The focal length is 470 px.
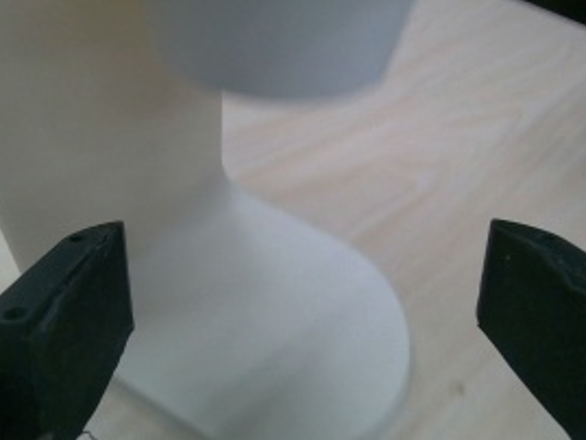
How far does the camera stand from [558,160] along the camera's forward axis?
30.8cm

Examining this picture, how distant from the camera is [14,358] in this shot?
0.059 m

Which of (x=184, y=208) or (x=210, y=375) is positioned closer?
(x=210, y=375)

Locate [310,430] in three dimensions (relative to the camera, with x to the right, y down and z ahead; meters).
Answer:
(0.006, 0.074, 0.167)

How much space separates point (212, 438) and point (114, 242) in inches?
4.23

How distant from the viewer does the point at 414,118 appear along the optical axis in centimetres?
32.3

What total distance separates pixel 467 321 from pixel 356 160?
115 millimetres

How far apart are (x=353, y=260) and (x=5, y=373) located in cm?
17.2

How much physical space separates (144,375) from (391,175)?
17.5 cm

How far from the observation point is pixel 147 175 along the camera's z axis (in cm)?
18.8

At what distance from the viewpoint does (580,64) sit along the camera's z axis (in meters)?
0.412

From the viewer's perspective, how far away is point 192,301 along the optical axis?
195 millimetres

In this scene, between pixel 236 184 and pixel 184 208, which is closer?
pixel 184 208

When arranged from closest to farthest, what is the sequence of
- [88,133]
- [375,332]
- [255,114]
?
[88,133] < [375,332] < [255,114]

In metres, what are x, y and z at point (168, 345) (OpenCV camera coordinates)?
(-0.049, 0.049, 0.181)

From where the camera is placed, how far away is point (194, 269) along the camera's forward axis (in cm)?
20.5

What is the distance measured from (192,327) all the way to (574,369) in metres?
0.142

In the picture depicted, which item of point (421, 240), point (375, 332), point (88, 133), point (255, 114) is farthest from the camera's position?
point (255, 114)

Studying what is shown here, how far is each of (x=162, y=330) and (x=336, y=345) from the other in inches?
2.73

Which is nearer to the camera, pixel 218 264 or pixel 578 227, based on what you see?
pixel 218 264

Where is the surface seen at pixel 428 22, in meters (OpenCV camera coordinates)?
(0.123, -0.180, 0.440)

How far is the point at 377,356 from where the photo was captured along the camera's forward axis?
18.9cm

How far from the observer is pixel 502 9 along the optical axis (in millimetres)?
482
